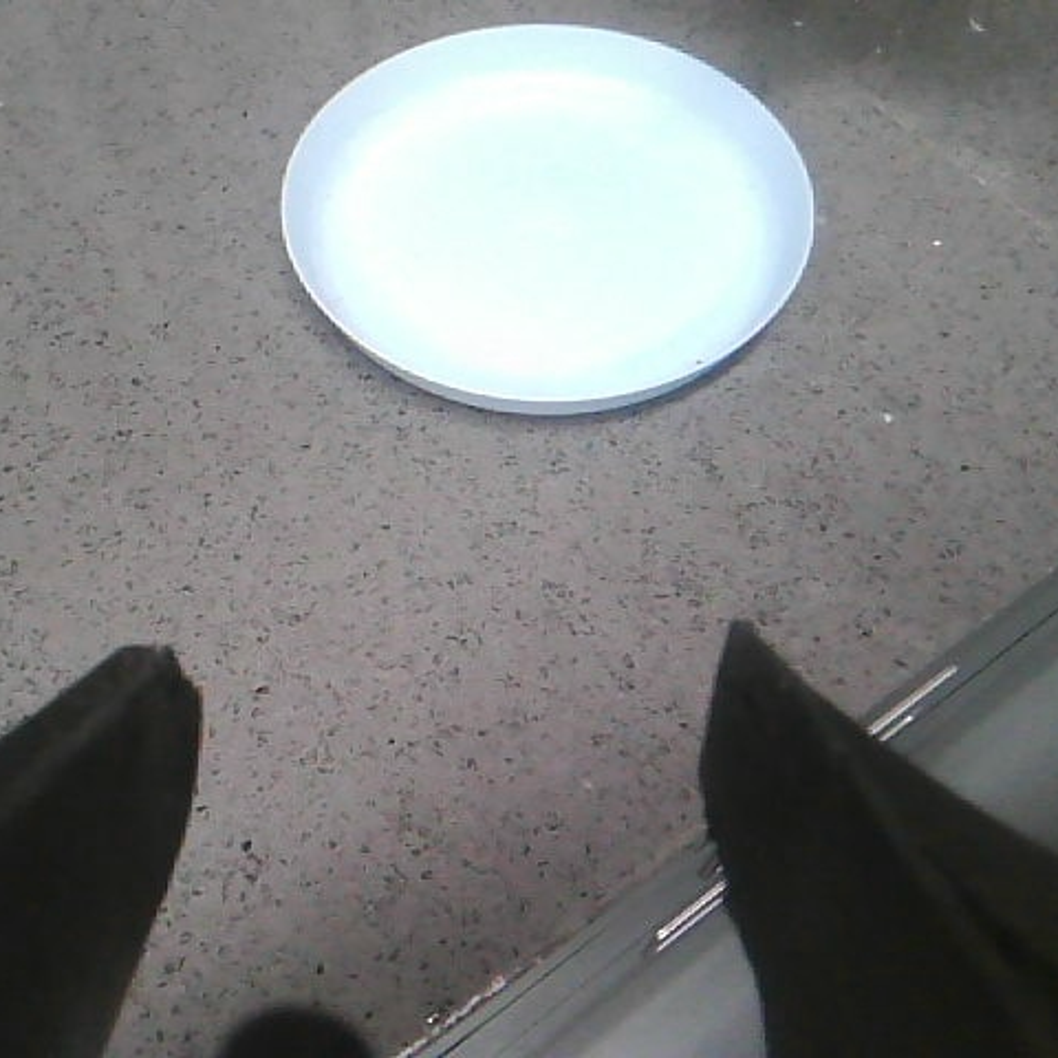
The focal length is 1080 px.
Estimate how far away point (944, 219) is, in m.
0.385
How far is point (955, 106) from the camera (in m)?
0.416
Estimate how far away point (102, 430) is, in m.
0.347
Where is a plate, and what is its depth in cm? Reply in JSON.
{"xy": [549, 219], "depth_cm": 38.8}
